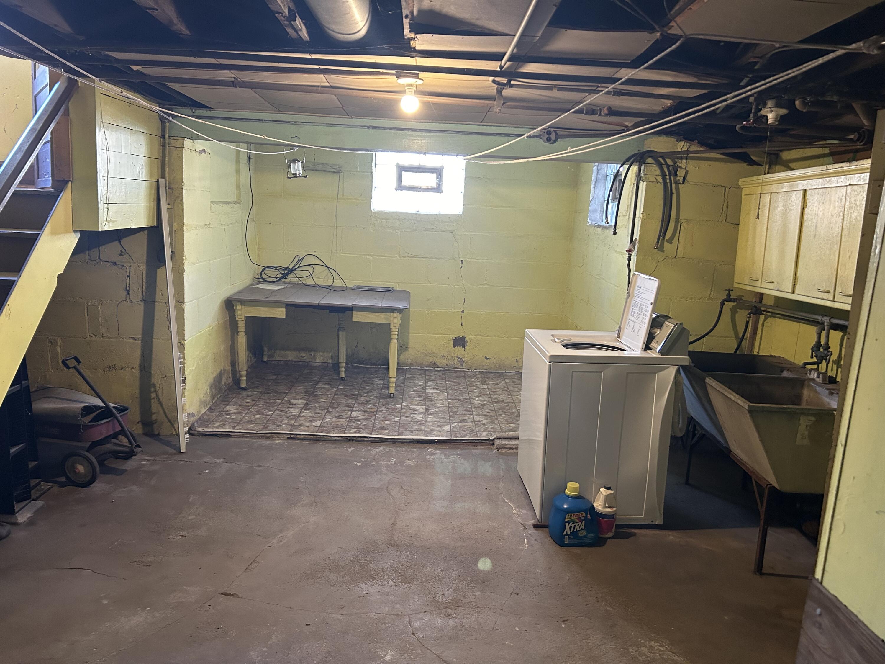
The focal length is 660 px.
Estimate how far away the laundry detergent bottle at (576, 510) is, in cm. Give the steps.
Opposite edges: (572, 481), (572, 546)
Actual span ≈ 32.2 cm
Apparent span = 546 - 481 = 65 px
Distance = focal length · actual span / apparent span = 660 · 32.2 / 65 = 327.0 cm
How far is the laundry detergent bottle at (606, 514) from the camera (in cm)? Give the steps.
Opposite edges: (603, 486), (610, 537)
Actual span ≈ 26.5 cm
Apparent span = √((610 - 603)² + (537 - 486)²) = 51 px
Distance = focal length · actual span / apparent span = 660 · 26.5 / 51 = 342.9 cm
